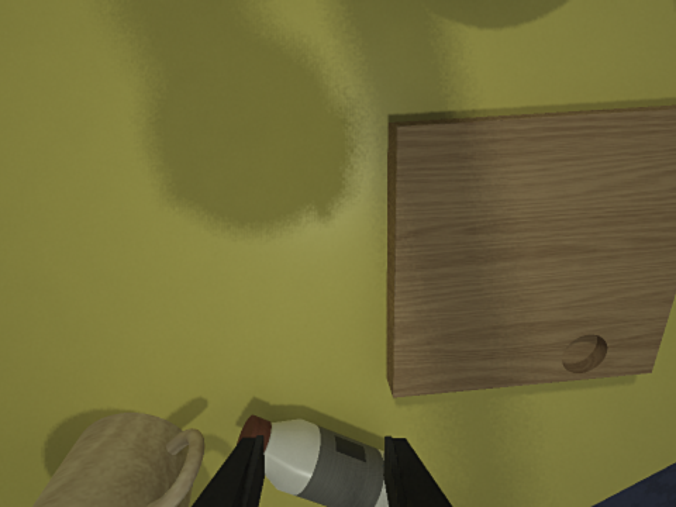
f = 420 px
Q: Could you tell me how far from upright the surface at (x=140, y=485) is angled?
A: ~2 deg
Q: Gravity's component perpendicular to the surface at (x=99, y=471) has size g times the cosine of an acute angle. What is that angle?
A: ~87 deg
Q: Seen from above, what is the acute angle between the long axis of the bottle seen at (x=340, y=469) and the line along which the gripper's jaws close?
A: ~31 deg
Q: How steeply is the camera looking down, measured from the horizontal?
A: ~67 deg
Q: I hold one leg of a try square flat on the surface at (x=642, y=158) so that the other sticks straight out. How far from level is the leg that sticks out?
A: ~90 deg
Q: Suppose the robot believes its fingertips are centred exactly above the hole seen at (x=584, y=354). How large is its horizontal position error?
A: ~20 centimetres
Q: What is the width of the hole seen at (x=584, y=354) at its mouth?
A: ~3 centimetres
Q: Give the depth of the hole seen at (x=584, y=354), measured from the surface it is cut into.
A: ~1 centimetre
